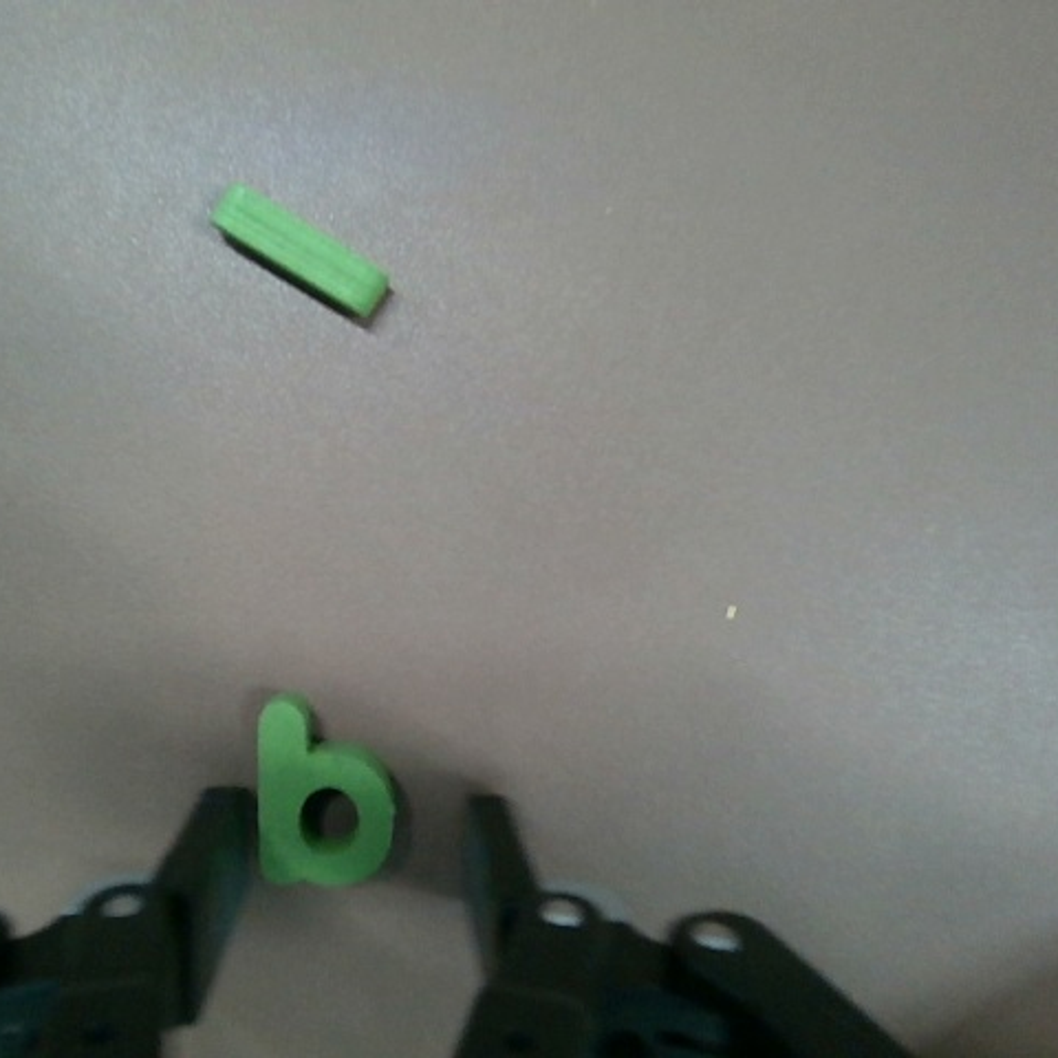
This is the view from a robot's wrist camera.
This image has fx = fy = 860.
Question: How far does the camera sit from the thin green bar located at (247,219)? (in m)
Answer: roughly 0.147m

